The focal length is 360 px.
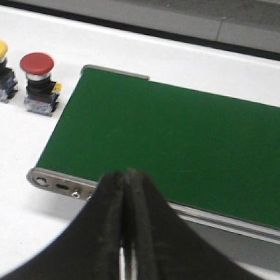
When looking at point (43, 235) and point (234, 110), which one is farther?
point (234, 110)

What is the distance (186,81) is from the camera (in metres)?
0.522

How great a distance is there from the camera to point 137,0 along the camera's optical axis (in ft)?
1.801

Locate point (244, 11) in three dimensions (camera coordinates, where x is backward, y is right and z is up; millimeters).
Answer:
(-525, 152, 189)

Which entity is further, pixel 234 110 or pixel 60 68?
pixel 60 68

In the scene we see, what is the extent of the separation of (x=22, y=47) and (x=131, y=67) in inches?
6.70

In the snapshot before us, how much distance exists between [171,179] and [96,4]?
36.8 centimetres

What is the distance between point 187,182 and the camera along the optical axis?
32.7 centimetres

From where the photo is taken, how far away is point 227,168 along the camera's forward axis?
13.48 inches

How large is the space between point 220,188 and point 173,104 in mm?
110

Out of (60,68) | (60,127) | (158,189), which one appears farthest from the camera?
(60,68)

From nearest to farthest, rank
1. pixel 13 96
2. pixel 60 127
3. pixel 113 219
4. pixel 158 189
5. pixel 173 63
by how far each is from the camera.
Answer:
pixel 113 219
pixel 158 189
pixel 60 127
pixel 13 96
pixel 173 63

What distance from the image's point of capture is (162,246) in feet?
0.236

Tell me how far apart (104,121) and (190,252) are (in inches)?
11.83

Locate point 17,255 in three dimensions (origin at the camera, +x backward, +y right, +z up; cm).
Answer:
(-33.9, -11.4, -10.7)

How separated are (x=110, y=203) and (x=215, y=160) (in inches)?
10.56

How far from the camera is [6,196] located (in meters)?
0.374

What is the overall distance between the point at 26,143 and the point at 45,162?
0.357 ft

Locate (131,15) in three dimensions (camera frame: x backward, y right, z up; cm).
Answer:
(-57.6, -1.4, 20.4)

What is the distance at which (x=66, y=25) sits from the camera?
583mm

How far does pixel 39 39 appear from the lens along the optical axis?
1.807ft

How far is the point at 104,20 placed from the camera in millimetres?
594

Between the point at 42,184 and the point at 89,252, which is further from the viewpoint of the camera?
the point at 42,184
